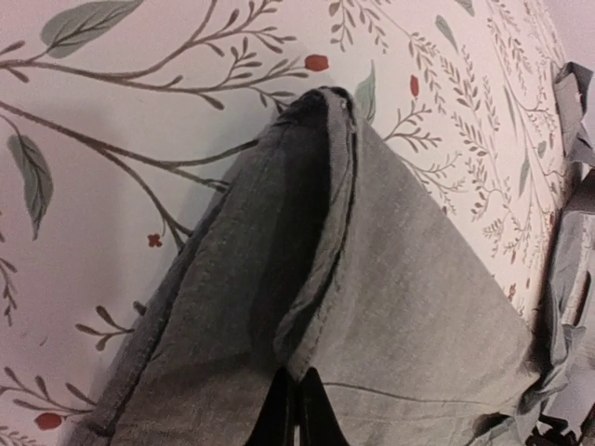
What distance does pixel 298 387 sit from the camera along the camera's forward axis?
8.3 centimetres

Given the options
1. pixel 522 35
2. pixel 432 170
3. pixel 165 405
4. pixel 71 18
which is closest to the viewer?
pixel 71 18

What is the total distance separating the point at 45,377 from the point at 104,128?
7.7 cm

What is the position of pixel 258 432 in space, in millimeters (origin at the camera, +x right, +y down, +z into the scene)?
(-8, 47, 59)

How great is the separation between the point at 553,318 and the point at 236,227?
1.029 ft

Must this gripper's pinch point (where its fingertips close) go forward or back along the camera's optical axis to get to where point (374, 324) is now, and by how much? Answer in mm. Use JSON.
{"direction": "forward", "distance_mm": 29}

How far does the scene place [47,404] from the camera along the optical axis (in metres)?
0.07

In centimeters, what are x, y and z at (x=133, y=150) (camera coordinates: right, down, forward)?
(-4.3, -1.8, 7.6)

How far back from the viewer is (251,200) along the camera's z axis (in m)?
0.09

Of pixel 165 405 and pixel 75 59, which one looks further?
pixel 165 405

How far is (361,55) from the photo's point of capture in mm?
107

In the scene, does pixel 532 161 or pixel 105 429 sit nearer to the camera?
pixel 105 429

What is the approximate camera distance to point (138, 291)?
0.08m

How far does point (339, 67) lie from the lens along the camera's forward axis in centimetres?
10.3

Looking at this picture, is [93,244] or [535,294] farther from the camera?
[535,294]

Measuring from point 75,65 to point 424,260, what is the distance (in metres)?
0.15

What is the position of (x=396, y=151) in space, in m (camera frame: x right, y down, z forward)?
(0.041, -0.027, 0.120)

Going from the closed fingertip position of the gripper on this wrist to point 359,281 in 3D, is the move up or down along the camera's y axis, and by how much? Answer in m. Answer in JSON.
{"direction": "up", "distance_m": 0.029}

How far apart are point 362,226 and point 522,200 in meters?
0.16

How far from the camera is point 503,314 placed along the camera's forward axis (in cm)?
19.2

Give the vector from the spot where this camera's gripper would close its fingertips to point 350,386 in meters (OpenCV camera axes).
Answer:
(0.024, 0.020, 0.029)

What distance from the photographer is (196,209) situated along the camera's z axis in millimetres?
86

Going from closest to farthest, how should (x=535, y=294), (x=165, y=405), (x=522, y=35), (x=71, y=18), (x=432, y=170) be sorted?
(x=71, y=18) → (x=165, y=405) → (x=432, y=170) → (x=522, y=35) → (x=535, y=294)

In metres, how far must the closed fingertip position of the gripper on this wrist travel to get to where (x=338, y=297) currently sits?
0.03

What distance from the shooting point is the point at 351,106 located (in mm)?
104

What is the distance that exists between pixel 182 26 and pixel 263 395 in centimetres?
12.4

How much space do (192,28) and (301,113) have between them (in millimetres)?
43
